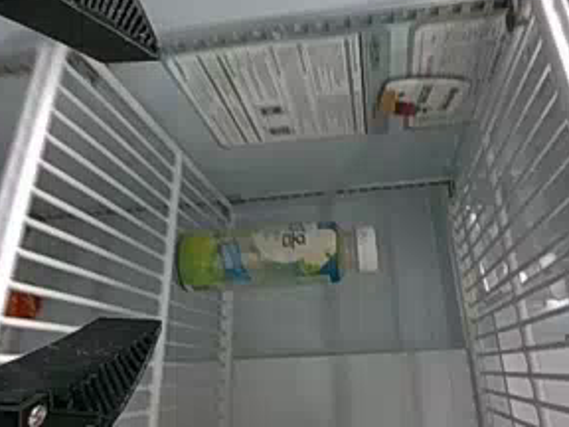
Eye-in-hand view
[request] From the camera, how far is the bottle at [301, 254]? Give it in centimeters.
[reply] 36.5 cm
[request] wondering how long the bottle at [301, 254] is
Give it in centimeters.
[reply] 17.3 cm
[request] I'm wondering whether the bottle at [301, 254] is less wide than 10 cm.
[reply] yep
